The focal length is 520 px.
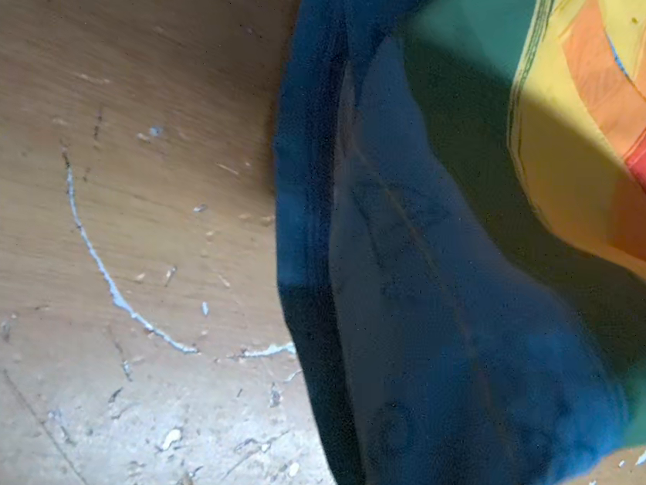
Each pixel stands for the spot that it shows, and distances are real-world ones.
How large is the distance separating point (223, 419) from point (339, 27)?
13.1 centimetres

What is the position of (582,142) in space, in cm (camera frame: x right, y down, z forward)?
(9.3, -3.3, 16.9)

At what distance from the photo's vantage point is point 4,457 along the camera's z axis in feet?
0.591

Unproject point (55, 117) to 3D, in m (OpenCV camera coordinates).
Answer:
(-0.073, -0.034, 0.160)

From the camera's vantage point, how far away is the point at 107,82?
0.162 metres

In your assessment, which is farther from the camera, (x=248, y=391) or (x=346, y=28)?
(x=248, y=391)

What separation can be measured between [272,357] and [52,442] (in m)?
0.065

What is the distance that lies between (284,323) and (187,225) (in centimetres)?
4.7

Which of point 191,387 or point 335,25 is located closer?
point 335,25

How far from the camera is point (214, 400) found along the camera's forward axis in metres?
0.195

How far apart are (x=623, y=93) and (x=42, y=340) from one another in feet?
0.681

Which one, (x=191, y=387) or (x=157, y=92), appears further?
(x=191, y=387)

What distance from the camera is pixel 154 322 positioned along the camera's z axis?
18.3 centimetres

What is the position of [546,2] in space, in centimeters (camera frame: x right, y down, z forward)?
(7.4, -7.4, 15.4)

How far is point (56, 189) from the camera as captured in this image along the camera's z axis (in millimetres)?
166

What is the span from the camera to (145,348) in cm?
18.4

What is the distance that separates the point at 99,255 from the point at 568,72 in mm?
160

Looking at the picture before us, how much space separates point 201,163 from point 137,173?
18 millimetres

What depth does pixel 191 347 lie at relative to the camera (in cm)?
18.9

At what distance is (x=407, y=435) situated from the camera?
78 millimetres

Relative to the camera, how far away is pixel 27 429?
180mm
